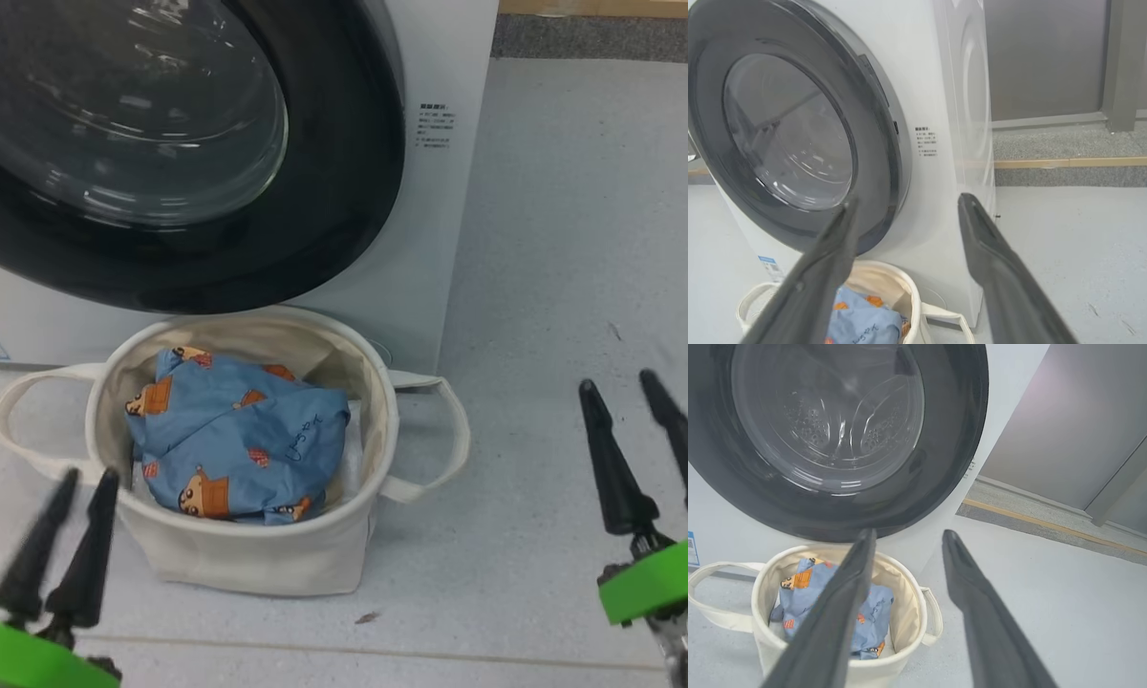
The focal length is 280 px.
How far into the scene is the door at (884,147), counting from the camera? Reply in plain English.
I'd estimate 38.8 cm.
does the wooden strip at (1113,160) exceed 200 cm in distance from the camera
No.
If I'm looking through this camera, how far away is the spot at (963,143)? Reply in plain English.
Estimated at 47.1 cm.
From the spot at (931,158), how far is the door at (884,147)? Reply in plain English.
Best guess: 7.9 cm.
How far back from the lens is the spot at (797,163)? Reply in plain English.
That's 57.9 cm.
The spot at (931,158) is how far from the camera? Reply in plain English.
Looks like 42.6 cm.
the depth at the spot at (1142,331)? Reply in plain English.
It's roughly 55.9 cm from the lens.
